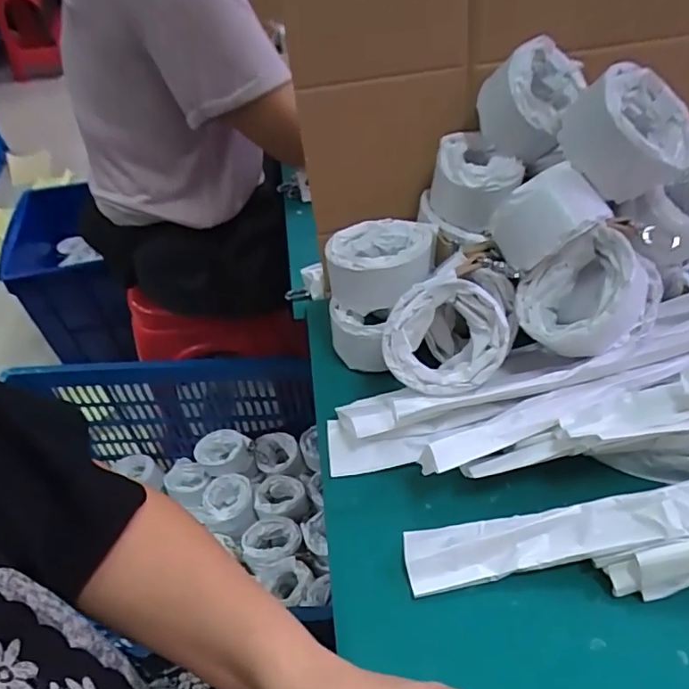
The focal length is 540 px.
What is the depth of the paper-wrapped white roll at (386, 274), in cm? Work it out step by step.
Edges: (326, 267), (432, 267)
Physical size ≈ 9.9 cm
Size in the image = 432 − 326 = 106 px
Distance from the camera = focal length × physical size ÷ size in the image = 540 × 9.9 ÷ 106 = 50.4 cm
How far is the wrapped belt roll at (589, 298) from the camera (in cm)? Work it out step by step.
Edges: (536, 341), (643, 256)
Physical size ≈ 11.5 cm
Size in the image = √((643 − 536)² + (341 − 256)²) = 137 px
Distance from the camera = focal length × physical size ÷ size in the image = 540 × 11.5 ÷ 137 = 45.3 cm
